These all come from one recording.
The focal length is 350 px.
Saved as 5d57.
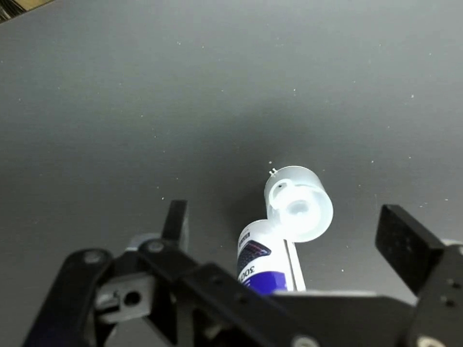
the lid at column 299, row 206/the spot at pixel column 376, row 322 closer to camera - The spot at pixel column 376, row 322.
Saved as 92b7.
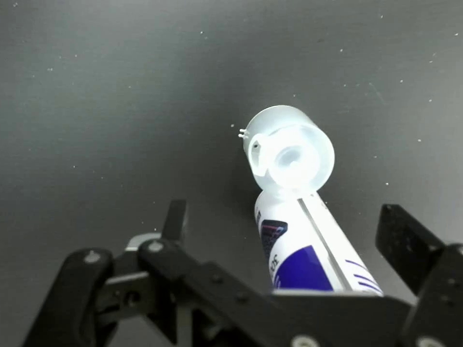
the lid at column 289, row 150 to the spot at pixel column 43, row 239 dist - 240 millimetres.
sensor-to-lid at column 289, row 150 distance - 250 millimetres.
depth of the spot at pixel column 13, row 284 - 341 millimetres.
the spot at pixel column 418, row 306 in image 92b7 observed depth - 81 millimetres.
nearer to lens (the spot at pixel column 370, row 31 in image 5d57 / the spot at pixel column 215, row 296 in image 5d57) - The spot at pixel column 215, row 296 in image 5d57.
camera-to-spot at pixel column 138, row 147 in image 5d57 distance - 364 millimetres.
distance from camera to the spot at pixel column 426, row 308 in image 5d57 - 83 millimetres.
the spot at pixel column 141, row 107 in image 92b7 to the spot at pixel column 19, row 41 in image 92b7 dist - 97 millimetres.
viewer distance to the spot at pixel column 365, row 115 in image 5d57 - 344 millimetres.
